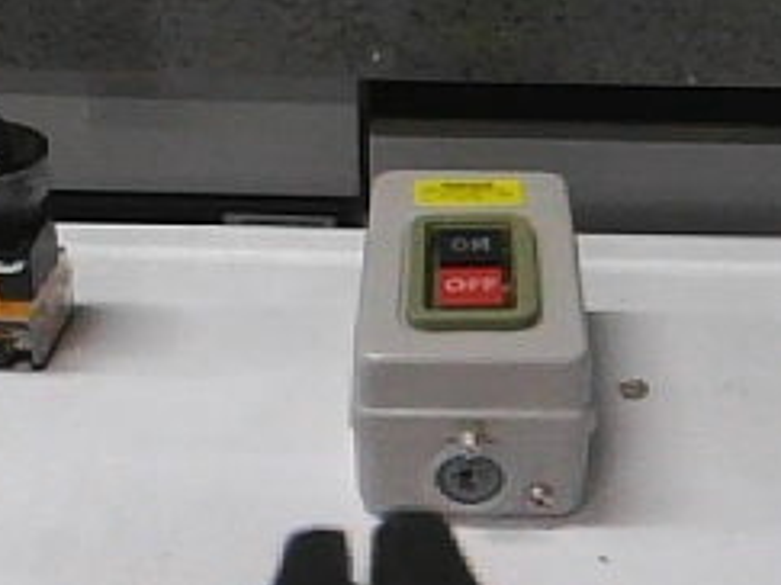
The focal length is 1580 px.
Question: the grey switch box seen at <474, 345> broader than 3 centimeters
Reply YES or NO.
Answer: YES

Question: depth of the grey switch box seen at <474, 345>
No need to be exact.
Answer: about 38 centimeters

